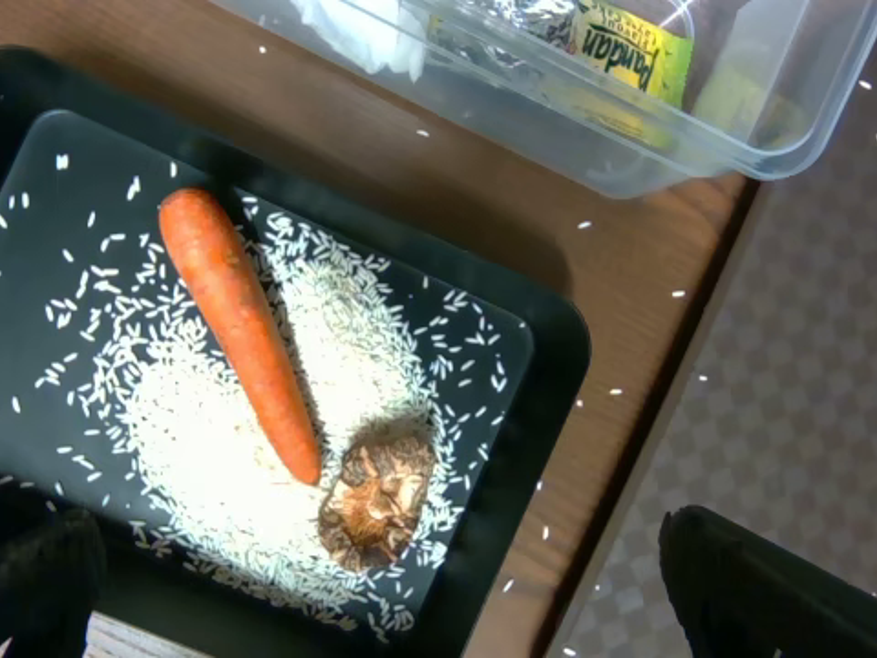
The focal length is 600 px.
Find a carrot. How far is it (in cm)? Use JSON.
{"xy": [200, 234], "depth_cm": 23.8}
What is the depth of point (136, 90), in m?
0.27
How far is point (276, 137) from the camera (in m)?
0.27
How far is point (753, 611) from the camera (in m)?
0.07
